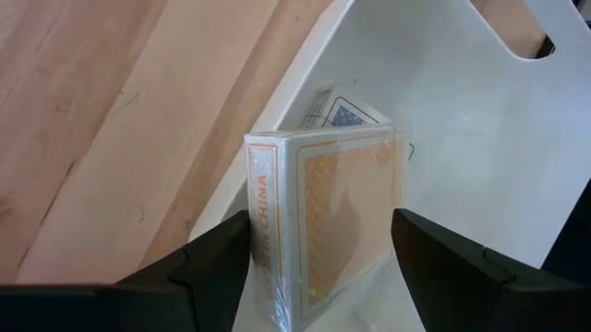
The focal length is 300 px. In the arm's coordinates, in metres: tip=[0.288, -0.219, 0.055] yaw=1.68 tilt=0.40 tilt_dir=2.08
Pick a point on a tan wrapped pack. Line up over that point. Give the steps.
Tan wrapped pack: at (322, 212)
Spot straight below the gripper: (325, 220)
Offset right in the image ~ -0.003 m
Offset up in the image ~ 0.005 m
Image right, in the arm's axes = (cos(yaw), sin(yaw)) = (cos(1.68), sin(1.68)) = (-0.109, 0.994)
Image up, in the arm's axes = (-sin(yaw), cos(yaw)) = (-0.994, -0.109)
Move = offset right * image right + offset up * image up = -0.003 * (-0.109, 0.994) + 0.005 * (-0.994, -0.109) = (-0.005, -0.004) m
New position = tip + move = (0.288, -0.219) + (-0.005, -0.004) = (0.283, -0.223) m
Distance to move = sqrt((-0.005)**2 + (-0.004)**2) = 0.006 m
Lined up before the move (within 0.02 m)? 0.006 < 0.02, so yes
